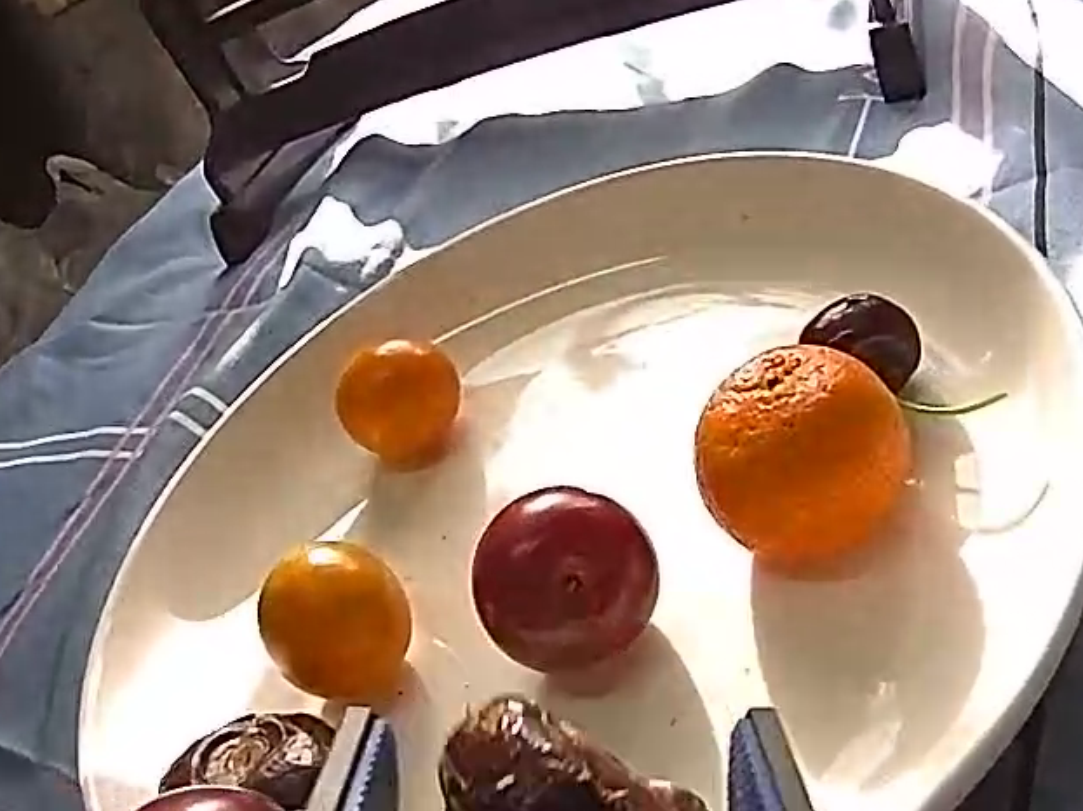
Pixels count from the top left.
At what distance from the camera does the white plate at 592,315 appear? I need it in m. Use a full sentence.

Along the camera's viewing axis, the white plate at 592,315 is 0.319m out.

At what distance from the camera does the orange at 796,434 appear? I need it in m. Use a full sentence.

Along the camera's viewing axis, the orange at 796,434 is 0.206m out.

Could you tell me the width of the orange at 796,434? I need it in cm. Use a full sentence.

Side to side, the width of the orange at 796,434 is about 4.3cm.

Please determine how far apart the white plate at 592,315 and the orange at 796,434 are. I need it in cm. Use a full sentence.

Measured in 3D, the distance from the white plate at 592,315 to the orange at 796,434 is 12.5cm.

